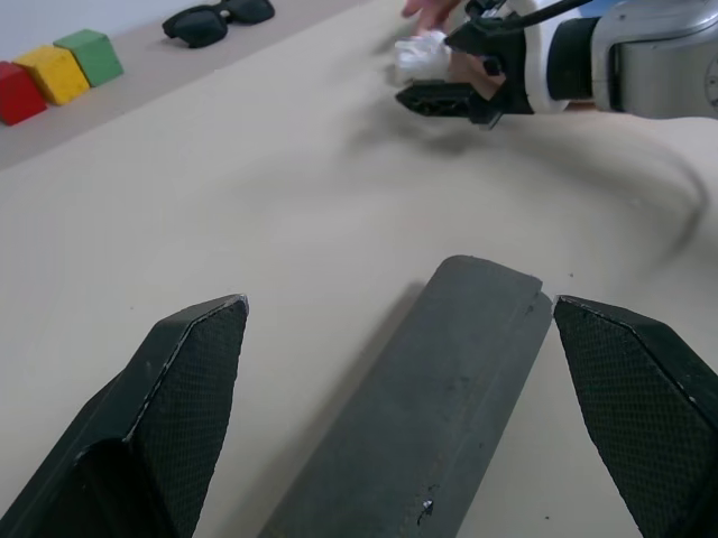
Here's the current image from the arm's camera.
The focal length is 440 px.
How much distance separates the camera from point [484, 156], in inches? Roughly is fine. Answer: 13 inches.
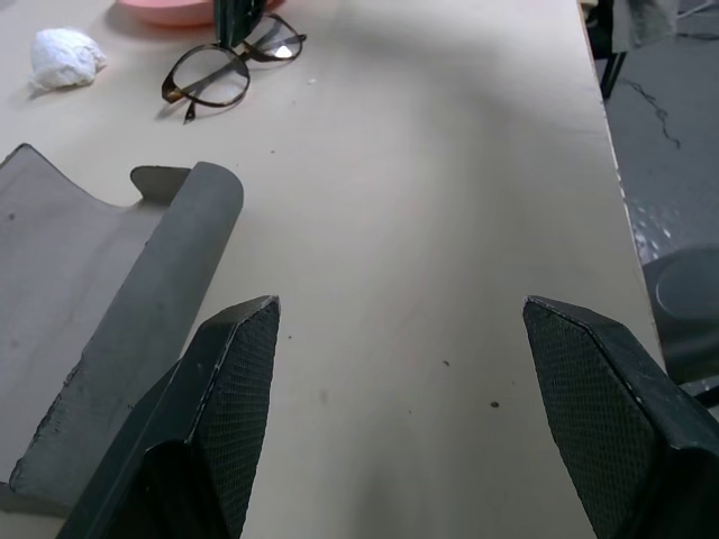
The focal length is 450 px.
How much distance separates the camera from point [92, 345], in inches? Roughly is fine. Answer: 5 inches.
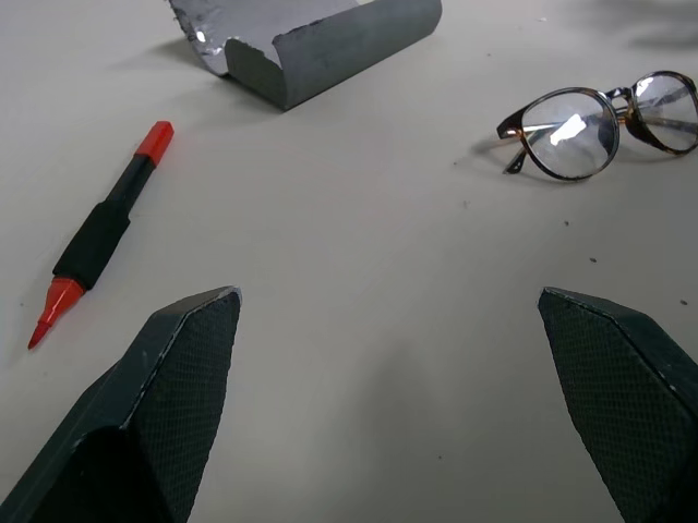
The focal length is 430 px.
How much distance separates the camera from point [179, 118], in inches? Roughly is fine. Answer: 10 inches.
